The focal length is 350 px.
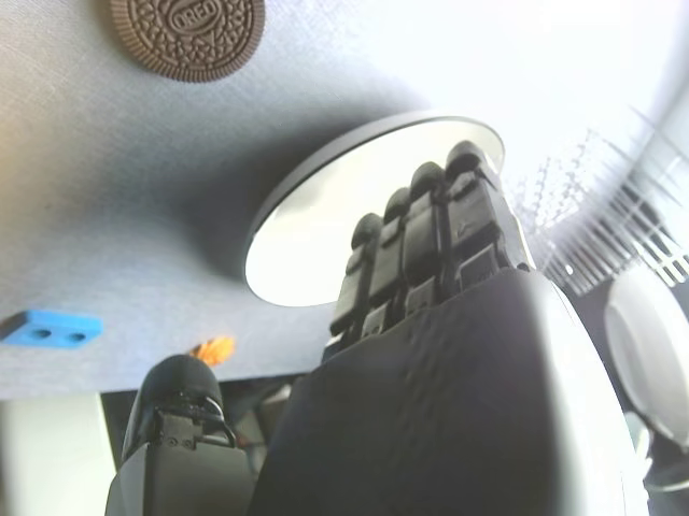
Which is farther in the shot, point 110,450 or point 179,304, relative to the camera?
point 110,450

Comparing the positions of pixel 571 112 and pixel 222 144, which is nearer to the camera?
pixel 222 144

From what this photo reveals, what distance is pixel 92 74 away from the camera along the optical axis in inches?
4.39

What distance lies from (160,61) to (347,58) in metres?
0.075

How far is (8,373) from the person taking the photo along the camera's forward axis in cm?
21.9

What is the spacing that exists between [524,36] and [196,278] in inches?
9.65

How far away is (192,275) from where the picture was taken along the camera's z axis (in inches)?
9.08

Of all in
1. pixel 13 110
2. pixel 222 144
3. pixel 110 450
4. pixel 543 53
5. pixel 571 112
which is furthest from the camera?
pixel 110 450

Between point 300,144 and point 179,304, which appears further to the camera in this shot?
point 179,304

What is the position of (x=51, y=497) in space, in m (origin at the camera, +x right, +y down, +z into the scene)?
(-0.399, 0.280, 0.430)

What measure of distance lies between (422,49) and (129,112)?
128 mm

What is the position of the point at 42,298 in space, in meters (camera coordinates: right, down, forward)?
(-0.170, 0.012, 0.182)

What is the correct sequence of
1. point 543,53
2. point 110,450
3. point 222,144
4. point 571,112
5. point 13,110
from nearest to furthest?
point 13,110 → point 222,144 → point 543,53 → point 571,112 → point 110,450

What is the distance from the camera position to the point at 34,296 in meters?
0.178

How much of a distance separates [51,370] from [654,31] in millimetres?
491

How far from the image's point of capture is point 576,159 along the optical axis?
1.232 ft

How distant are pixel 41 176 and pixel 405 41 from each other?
0.518ft

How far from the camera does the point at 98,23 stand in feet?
0.331

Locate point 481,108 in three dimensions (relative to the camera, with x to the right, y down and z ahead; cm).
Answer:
(7.3, -10.8, 22.9)

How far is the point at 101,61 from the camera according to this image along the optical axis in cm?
11.0

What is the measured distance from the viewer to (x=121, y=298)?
0.702ft

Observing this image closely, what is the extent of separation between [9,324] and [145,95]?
15.6 cm

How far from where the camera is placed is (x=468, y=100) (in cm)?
21.5
